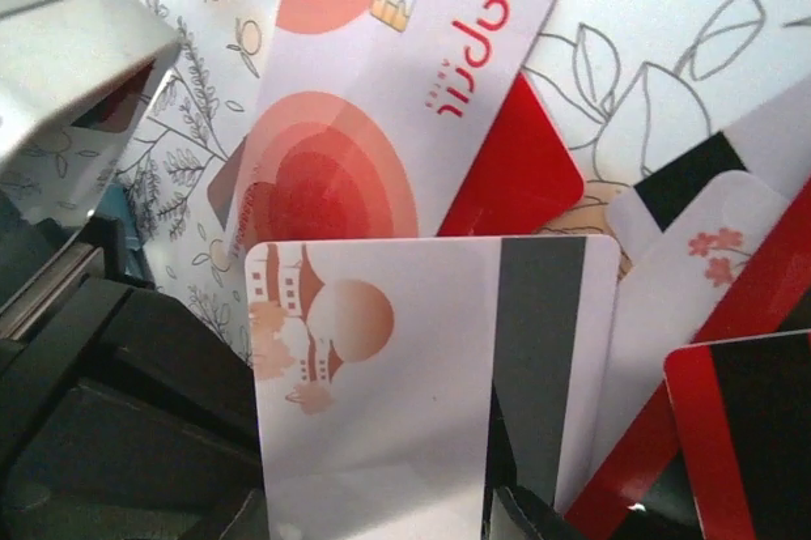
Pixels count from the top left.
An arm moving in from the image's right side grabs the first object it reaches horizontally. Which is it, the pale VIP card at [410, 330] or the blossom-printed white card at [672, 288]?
the blossom-printed white card

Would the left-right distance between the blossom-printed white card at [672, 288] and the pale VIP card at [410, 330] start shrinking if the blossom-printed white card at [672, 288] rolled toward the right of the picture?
no

